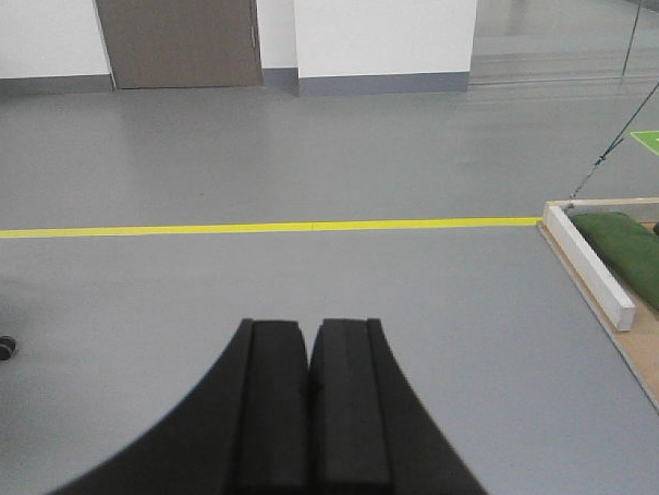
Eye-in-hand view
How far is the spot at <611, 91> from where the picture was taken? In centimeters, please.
285.4 cm
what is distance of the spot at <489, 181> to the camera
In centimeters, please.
207.6 cm
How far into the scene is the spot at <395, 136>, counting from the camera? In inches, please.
97.6 in
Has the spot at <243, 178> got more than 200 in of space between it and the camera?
no
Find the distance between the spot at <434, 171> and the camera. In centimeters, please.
216.7 cm
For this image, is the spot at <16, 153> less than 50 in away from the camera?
no
